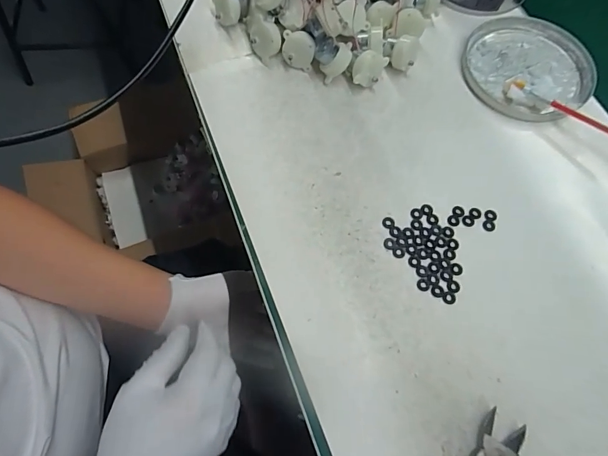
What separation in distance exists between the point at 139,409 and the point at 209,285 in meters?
0.144

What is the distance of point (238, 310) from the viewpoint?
451 millimetres

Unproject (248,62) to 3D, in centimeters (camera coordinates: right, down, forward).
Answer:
(-5.9, -17.2, 39.3)

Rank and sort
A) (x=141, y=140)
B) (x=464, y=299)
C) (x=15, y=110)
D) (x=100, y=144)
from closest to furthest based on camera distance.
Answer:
(x=464, y=299), (x=100, y=144), (x=141, y=140), (x=15, y=110)

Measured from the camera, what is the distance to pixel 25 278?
1.140ft

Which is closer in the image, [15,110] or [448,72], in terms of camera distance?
[448,72]

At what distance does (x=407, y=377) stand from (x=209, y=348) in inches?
6.17

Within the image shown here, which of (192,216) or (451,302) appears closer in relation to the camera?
(451,302)

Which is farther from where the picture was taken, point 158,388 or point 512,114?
point 512,114

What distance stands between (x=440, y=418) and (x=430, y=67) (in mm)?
328

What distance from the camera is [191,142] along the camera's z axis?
1.049 meters

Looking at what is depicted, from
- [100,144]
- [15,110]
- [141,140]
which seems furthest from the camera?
[15,110]

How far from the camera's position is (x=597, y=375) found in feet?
1.008

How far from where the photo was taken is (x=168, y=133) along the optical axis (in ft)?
3.482

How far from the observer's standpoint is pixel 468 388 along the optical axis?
0.946 feet

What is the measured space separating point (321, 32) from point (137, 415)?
36.5cm

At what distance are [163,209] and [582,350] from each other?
0.921 meters

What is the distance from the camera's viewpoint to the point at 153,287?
1.273 ft

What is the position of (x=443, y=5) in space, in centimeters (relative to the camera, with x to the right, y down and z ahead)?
(15.5, -24.9, 43.4)

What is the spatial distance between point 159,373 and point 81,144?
0.852m

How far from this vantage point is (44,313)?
34.4 cm

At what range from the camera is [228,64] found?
392mm

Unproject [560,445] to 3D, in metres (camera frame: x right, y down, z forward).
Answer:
(0.184, 0.156, 0.283)
